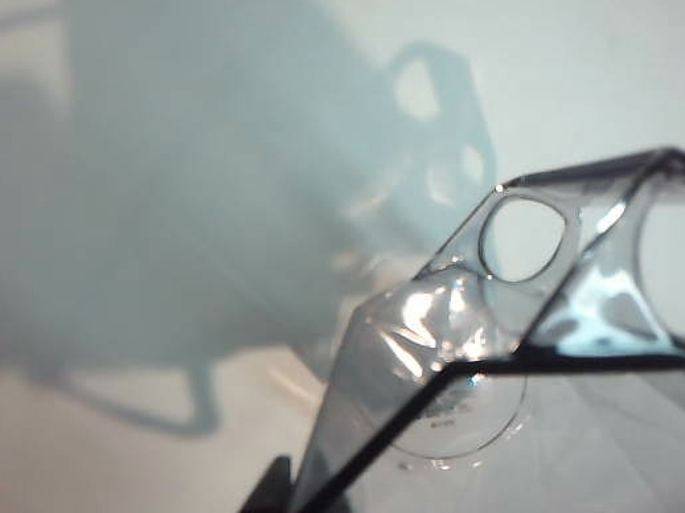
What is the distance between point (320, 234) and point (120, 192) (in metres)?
0.066

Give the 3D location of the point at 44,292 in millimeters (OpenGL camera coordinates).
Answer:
(-95, -12, -197)

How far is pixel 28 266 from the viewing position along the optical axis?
196 mm

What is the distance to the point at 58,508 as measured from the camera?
0.667 feet

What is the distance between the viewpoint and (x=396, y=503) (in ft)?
0.642

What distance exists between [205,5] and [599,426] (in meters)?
0.191

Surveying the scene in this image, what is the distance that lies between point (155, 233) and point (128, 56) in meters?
0.057

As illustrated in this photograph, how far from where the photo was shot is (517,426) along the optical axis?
0.203 meters

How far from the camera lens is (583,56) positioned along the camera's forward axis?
0.683ft

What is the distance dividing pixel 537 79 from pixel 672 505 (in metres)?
0.153

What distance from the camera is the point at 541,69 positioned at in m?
0.207

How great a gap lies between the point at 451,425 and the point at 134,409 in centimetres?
10.5

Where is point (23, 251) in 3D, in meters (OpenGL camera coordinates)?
(-0.101, 0.002, -0.195)

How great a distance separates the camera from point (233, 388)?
0.206 m

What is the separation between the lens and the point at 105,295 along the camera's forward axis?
0.199 m

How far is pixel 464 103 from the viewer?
20.5 centimetres

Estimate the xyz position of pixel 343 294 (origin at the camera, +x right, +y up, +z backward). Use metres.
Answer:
(0.000, -0.013, -0.207)

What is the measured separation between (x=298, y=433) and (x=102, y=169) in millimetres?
109
